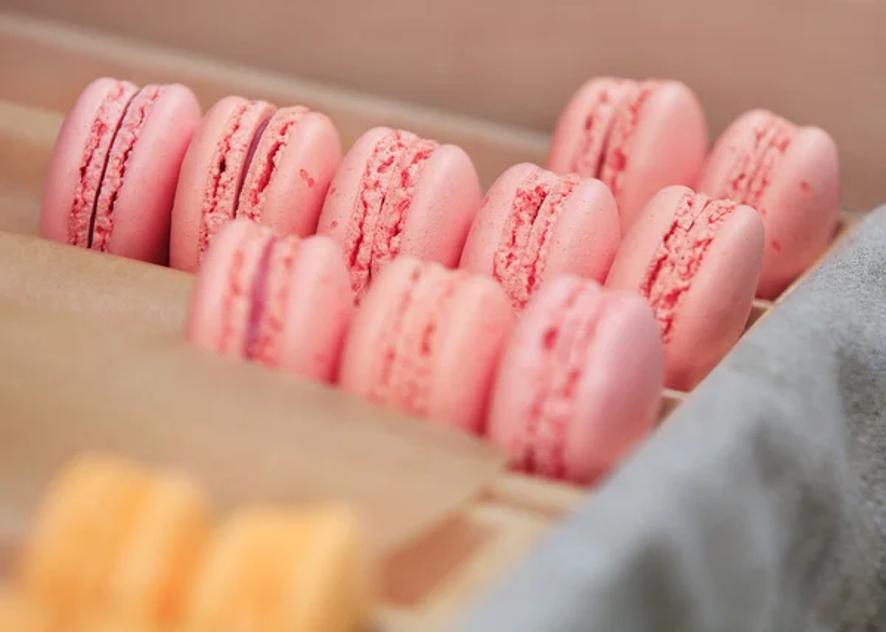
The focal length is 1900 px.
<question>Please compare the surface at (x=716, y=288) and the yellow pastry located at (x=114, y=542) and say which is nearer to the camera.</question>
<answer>yellow pastry located at (x=114, y=542)</answer>
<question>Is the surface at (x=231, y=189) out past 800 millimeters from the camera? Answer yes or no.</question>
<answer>No</answer>
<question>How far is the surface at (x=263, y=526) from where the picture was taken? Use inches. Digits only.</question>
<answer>14.1</answer>
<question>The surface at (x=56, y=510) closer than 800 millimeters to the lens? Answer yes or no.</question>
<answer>Yes</answer>
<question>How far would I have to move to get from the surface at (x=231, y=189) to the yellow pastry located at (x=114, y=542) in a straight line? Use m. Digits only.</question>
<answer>0.194</answer>
